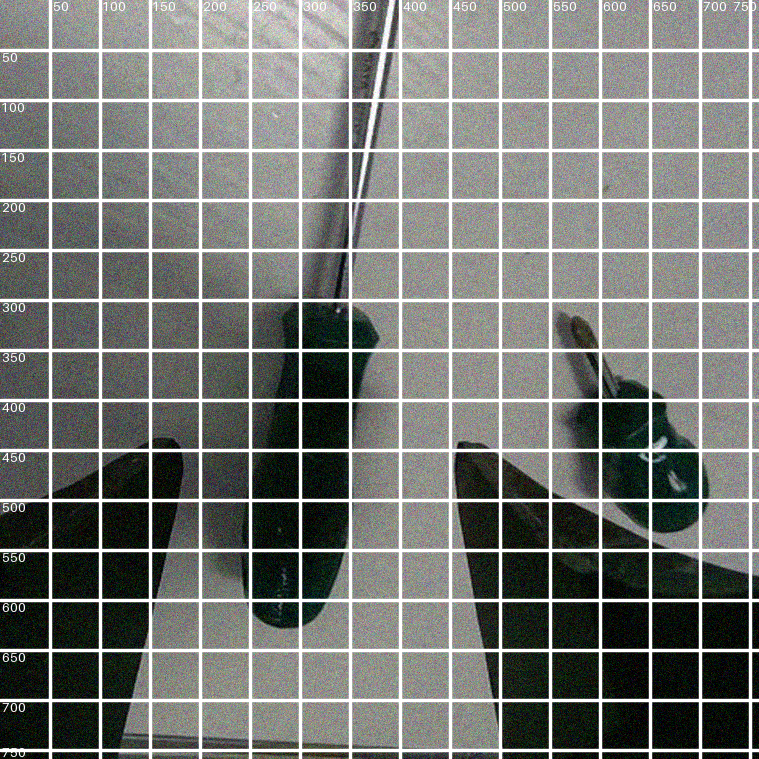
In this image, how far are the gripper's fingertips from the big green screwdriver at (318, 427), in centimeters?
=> 1.1
